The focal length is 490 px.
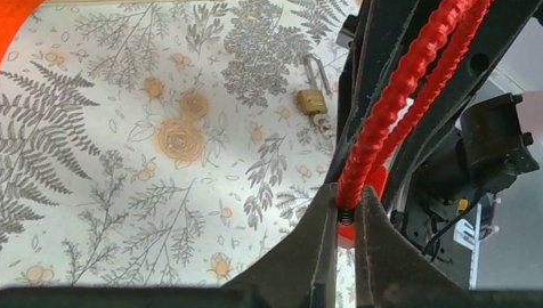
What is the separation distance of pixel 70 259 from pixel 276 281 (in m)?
0.34

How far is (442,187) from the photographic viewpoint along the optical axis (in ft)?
1.80

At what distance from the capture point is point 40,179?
39.7cm

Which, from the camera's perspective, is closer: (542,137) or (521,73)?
(542,137)

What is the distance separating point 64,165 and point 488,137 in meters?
0.38

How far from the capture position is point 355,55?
0.23 metres

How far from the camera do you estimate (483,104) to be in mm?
490

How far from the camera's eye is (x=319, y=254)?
0.300 feet

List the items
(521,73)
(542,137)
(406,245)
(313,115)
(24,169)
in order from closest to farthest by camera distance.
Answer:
1. (406,245)
2. (24,169)
3. (542,137)
4. (313,115)
5. (521,73)

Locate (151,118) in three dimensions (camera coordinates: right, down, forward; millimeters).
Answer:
(-104, -33, 458)

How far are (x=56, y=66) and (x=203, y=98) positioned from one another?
0.412 feet

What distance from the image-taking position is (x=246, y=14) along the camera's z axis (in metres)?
0.56

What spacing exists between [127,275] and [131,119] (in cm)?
13.3

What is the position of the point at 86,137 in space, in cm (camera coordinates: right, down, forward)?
(-14.7, -1.4, 42.6)

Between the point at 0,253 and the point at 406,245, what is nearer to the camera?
the point at 406,245

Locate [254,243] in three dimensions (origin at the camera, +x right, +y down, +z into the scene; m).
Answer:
(-0.013, 0.080, 0.453)

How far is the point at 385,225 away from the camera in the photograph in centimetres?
10.5

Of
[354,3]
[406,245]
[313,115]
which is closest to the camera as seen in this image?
[406,245]

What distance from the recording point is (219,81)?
0.51 metres

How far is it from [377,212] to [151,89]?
387 mm

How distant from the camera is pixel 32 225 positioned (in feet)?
1.26

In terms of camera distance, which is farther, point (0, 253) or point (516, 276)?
point (516, 276)

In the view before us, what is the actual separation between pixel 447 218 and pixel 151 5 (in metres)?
0.40
